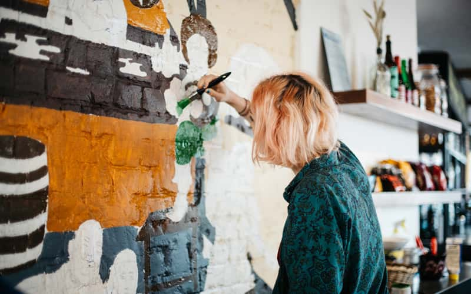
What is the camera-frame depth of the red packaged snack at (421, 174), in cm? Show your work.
Opposite edges: (419, 162), (427, 190)
True span across the view ≈ 22.4 cm
Span in pixels = √((427 − 419)² + (190 − 162)²) = 29 px
Focal length ≈ 440 px
Depth = focal length × true span / span in pixels = 440 × 22.4 / 29 = 339.9 cm
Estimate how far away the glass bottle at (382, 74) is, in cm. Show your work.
Opposite edges: (381, 48), (381, 93)
True span across the view ≈ 28.2 cm
Span in pixels = 93 − 48 = 45 px
Depth = focal length × true span / span in pixels = 440 × 28.2 / 45 = 275.7 cm
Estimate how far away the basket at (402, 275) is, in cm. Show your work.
Opposite edges: (387, 270), (418, 270)
True span across the view ≈ 16.0 cm
Span in pixels = 418 − 387 = 31 px
Depth = focal length × true span / span in pixels = 440 × 16.0 / 31 = 227.1 cm
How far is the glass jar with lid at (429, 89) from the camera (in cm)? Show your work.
Opposite edges: (427, 64), (432, 112)
True span across the view ≈ 36.1 cm
Span in pixels = √((432 − 427)² + (112 − 64)²) = 48 px
Depth = focal length × true span / span in pixels = 440 × 36.1 / 48 = 330.9 cm
